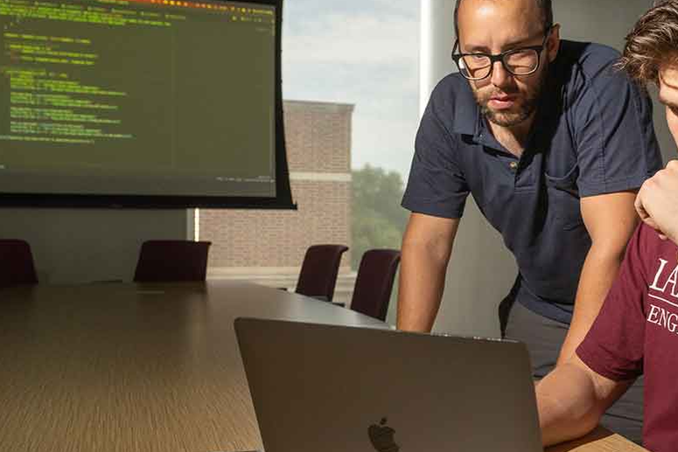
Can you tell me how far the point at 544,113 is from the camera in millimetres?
2190

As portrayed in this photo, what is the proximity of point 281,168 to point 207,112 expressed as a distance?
2.14ft

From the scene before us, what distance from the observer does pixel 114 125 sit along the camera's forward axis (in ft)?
19.3

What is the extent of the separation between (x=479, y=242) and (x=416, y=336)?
5317 mm

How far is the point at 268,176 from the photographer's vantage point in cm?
614

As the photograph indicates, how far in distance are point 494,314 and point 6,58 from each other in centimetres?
366

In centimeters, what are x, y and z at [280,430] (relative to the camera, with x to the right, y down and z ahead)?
(-6, 22, 90)

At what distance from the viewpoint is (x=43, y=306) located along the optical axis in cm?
331

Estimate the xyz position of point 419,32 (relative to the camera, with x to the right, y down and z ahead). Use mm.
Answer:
(702, -1666, 7157)

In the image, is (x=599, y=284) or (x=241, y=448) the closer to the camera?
(x=241, y=448)

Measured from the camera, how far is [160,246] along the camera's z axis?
5442 millimetres

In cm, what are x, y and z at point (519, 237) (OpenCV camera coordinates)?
(51, 3, 231)

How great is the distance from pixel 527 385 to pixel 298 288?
4142mm

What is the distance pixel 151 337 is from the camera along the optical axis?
2.39 metres

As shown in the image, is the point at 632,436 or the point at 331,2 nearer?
the point at 632,436

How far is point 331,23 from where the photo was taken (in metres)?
18.8

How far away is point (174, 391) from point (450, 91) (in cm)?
123

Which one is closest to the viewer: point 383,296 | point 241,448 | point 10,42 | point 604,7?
point 241,448

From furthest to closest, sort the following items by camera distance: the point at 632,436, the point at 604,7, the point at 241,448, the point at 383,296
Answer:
the point at 604,7
the point at 383,296
the point at 632,436
the point at 241,448

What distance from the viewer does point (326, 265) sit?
4488 millimetres

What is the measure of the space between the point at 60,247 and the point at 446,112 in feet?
14.0

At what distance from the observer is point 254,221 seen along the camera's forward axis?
2382 centimetres

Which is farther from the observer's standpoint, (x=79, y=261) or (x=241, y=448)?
(x=79, y=261)
